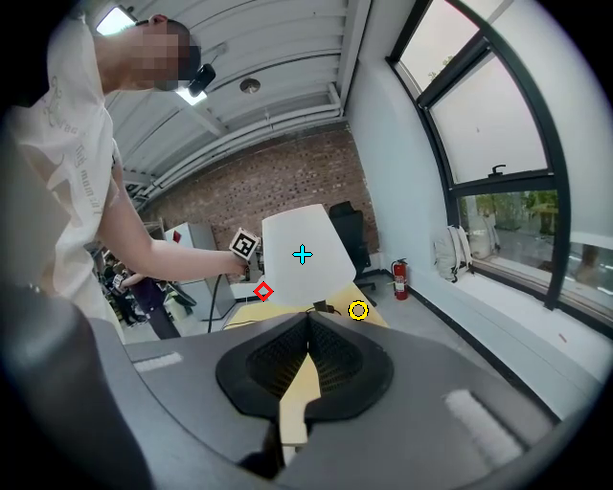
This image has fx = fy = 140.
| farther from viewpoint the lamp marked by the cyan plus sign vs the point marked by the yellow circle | point marked by the yellow circle |
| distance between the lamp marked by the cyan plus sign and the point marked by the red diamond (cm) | 236.1 |
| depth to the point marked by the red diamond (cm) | 232.7 |
